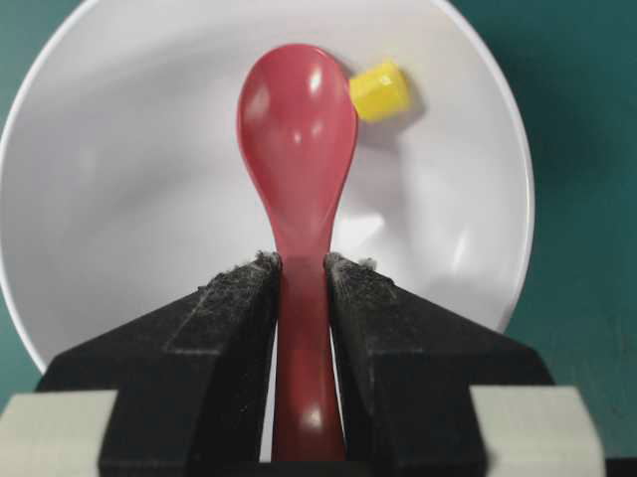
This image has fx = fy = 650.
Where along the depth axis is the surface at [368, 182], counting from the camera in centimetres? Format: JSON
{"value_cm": 24.0}

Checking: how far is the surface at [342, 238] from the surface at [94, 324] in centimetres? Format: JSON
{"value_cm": 9.3}

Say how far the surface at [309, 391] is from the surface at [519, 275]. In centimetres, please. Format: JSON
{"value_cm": 7.2}

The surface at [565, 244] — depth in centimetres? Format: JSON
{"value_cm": 24.7}

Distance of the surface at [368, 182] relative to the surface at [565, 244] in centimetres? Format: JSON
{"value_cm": 8.0}

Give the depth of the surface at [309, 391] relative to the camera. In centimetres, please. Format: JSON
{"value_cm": 14.8}

